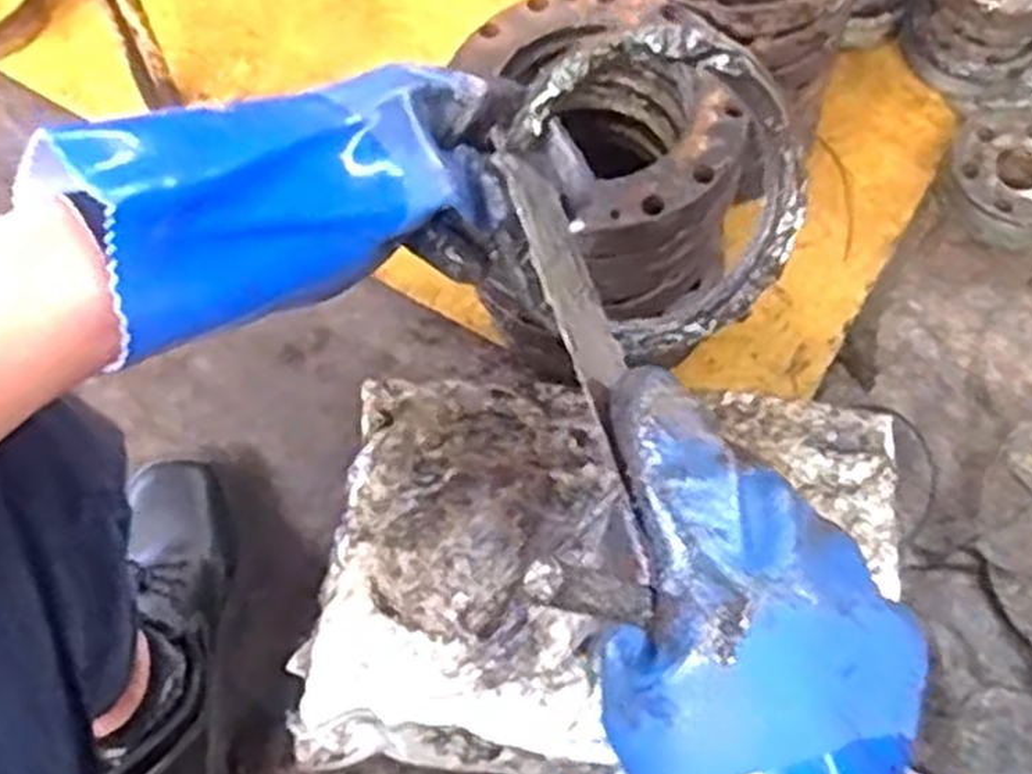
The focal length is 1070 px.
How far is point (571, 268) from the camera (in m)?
0.499
